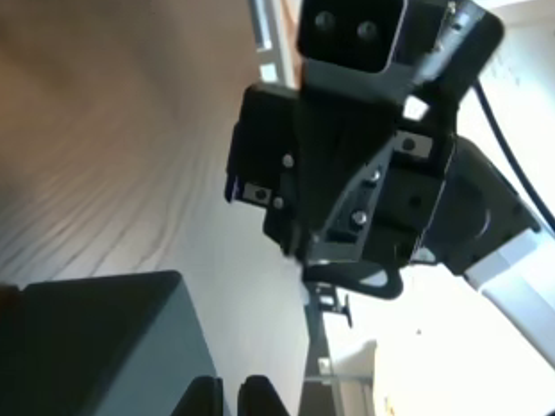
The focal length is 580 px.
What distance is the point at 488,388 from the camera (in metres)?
3.363

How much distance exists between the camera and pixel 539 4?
9.157ft

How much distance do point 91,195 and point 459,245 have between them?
220 mm

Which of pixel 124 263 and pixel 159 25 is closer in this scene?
pixel 124 263

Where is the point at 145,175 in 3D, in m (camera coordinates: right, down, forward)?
(-0.101, -0.025, 0.436)

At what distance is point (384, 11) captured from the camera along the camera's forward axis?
241 millimetres

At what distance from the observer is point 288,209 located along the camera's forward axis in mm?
268

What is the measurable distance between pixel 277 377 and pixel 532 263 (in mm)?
525

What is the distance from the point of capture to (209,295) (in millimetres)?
558

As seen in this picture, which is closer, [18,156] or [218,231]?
[18,156]

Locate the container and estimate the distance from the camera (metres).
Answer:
[47,395], 0.184 metres

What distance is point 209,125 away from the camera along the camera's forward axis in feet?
2.006

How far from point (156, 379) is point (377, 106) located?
15.4 centimetres

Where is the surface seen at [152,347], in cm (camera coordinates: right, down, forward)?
(-4.8, 5.4, 22.1)

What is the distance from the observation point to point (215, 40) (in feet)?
2.192

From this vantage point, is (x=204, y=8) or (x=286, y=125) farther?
(x=204, y=8)

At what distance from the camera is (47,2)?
32.2 centimetres

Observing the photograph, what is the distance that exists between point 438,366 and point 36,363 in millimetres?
3402
